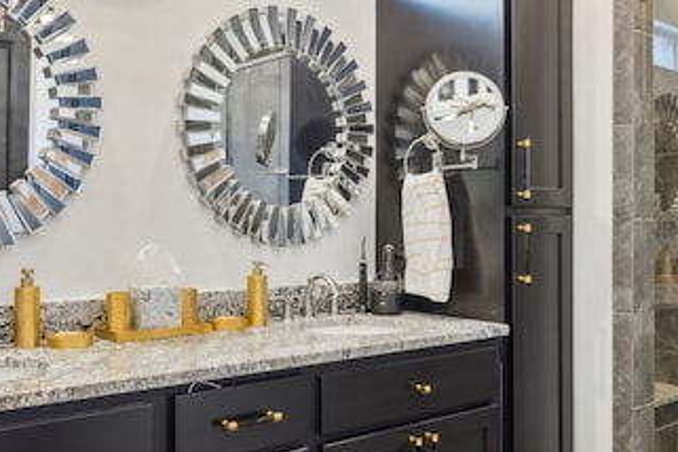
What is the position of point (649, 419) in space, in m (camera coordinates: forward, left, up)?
(2.70, -1.06, -0.67)

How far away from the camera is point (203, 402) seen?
5.60 ft

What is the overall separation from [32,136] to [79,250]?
0.37 m

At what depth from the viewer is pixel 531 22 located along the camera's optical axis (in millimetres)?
2586

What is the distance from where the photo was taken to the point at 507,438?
2.52 meters

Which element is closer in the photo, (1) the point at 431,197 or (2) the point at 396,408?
(2) the point at 396,408

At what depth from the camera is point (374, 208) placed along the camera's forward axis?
2967mm

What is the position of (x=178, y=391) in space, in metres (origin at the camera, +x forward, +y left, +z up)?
(1.67, 0.38, -0.39)

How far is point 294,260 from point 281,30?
0.85 meters

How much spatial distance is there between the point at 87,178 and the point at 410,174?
1.23m

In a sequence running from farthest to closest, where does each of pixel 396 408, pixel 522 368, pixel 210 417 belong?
pixel 522 368 > pixel 396 408 > pixel 210 417

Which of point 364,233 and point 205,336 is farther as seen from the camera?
point 364,233

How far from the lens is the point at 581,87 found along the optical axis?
273 centimetres

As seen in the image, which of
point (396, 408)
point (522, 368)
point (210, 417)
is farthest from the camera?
point (522, 368)

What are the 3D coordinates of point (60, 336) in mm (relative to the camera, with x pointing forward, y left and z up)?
(1955, 786, -313)

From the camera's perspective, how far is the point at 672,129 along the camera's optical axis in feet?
9.54

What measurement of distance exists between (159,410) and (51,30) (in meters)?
1.18

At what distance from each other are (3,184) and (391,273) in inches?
57.8

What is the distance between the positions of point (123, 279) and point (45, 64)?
0.70 meters

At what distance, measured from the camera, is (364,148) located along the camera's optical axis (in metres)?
2.90

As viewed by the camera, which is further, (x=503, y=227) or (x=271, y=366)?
(x=503, y=227)

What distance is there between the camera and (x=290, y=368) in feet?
6.20

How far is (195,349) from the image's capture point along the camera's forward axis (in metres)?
1.97
